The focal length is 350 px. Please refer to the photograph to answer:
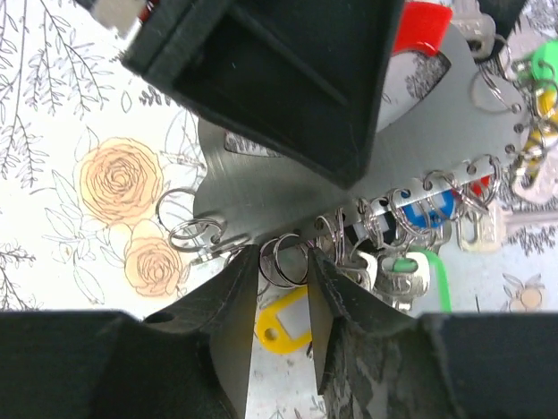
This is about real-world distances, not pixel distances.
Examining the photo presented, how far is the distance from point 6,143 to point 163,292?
97mm

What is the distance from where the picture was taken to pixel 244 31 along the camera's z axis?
0.079 meters

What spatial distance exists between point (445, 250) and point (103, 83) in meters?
0.171

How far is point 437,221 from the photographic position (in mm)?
152

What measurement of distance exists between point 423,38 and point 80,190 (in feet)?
0.542

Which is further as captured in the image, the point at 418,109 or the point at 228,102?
the point at 418,109

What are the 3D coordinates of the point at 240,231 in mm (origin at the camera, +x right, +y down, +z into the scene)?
(-17, 10, 154)

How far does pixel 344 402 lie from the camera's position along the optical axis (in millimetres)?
69

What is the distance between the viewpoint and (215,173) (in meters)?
0.156

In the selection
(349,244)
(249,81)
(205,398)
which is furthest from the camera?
(349,244)

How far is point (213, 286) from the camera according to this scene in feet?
0.324

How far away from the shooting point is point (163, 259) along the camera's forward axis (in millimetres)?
156

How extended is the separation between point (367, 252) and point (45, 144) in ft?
0.499

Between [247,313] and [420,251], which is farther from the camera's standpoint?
[420,251]

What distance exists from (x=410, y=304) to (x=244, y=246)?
0.257 feet

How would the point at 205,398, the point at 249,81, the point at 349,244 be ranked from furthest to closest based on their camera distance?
the point at 349,244, the point at 249,81, the point at 205,398

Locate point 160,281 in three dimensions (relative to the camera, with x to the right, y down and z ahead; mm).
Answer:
(-53, 32, 156)

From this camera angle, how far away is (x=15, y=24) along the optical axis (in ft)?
0.520

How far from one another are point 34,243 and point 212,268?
81 mm

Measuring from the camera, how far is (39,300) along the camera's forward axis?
0.156 meters

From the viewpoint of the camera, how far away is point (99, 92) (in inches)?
6.20

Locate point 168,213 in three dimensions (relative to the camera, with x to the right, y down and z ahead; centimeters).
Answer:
(-4.9, 0.2, 15.6)
